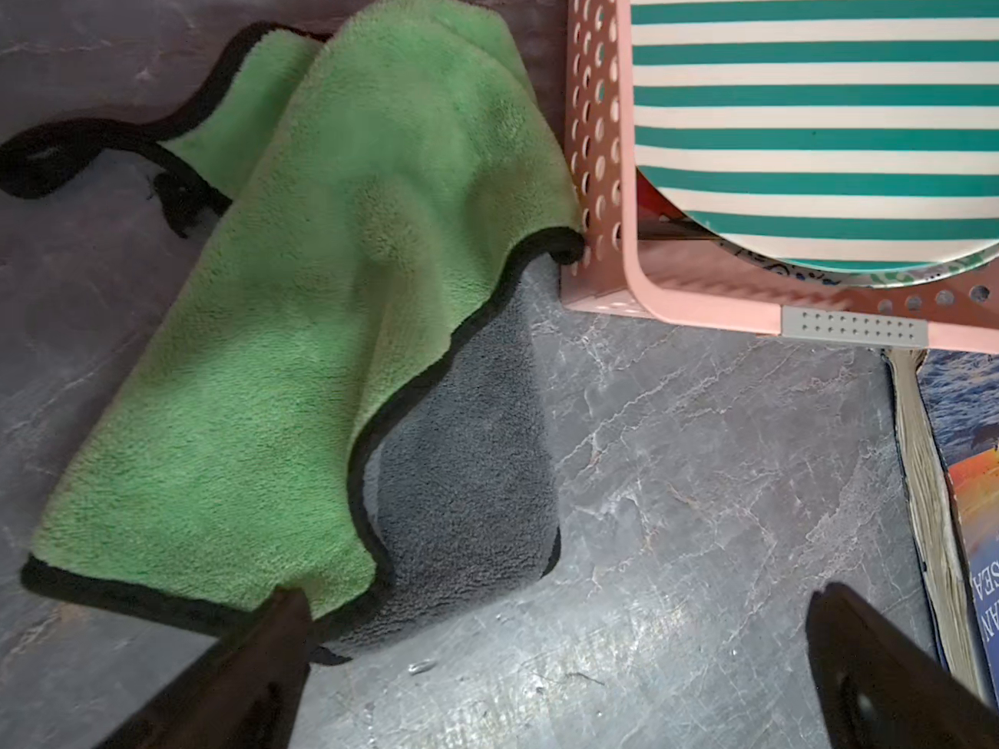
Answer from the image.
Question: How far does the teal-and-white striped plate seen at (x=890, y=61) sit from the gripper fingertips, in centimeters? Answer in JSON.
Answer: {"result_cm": 26.2}

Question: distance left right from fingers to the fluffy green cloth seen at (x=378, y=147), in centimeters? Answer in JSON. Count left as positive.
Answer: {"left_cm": 7.0}

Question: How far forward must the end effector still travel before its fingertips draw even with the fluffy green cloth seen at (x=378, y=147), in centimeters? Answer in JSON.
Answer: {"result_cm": 14.3}

